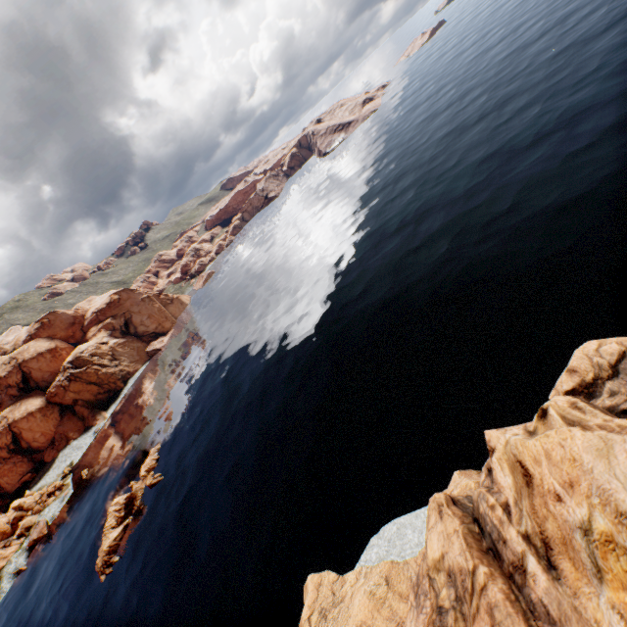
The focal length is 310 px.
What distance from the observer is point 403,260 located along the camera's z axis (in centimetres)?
4225

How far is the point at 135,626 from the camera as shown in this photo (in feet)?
99.0

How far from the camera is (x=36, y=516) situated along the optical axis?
63312 mm

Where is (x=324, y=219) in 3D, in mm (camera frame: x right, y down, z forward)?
(2709, -22495, 75375)

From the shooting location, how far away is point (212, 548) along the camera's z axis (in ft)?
100

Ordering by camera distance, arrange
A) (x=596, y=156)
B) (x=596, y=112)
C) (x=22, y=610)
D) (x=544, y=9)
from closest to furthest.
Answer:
(x=596, y=156)
(x=596, y=112)
(x=22, y=610)
(x=544, y=9)

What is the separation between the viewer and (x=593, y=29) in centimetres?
5094

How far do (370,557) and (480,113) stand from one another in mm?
70218

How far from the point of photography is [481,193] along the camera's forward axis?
40812mm

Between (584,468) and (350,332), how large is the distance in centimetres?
3282

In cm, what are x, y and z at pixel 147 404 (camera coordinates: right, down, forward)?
(-3705, 2022, 6994)

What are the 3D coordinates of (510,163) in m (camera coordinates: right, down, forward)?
(25.86, -19.70, 41.06)

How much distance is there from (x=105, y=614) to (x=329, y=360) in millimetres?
36698

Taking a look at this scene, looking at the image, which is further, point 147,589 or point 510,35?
point 510,35

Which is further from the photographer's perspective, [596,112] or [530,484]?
[596,112]

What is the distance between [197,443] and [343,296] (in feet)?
98.3

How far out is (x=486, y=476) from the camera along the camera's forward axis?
37.5ft

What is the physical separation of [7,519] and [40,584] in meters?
24.7

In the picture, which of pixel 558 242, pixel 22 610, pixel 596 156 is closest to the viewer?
pixel 558 242

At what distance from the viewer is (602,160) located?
31.2m

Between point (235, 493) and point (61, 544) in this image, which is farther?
point (61, 544)

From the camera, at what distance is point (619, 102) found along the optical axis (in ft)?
116

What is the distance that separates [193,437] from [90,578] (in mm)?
19811
